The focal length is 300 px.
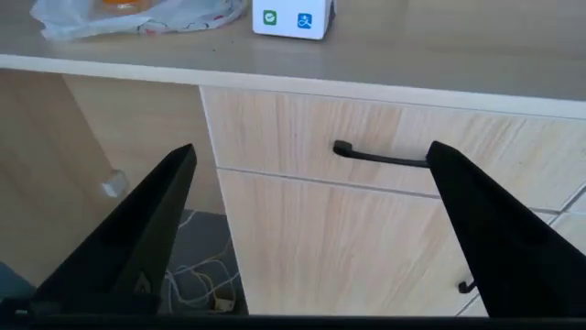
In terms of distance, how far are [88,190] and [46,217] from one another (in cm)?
18.8

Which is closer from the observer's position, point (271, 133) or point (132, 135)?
point (271, 133)

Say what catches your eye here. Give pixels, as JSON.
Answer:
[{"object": "bag", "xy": [137, 17]}, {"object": "drawer handle", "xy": [380, 157]}]

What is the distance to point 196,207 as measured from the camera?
1422 millimetres

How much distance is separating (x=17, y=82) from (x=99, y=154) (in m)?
0.405

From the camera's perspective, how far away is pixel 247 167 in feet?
1.450

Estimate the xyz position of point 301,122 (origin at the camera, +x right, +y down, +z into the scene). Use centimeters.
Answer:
(1.2, -5.2, 37.4)

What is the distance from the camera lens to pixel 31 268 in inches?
40.76

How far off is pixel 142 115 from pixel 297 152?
88.7 centimetres

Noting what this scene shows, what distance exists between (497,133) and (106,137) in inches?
50.66

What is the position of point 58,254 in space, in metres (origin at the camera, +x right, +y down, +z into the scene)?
(-0.888, 0.345, 1.124)

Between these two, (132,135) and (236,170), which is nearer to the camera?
(236,170)

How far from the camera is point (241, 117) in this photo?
0.382 metres

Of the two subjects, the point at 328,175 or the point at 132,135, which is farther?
the point at 132,135

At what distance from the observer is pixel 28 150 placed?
3.124ft

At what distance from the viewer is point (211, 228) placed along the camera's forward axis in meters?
1.365

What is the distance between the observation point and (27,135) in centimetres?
94.2

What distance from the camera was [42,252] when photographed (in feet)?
3.488
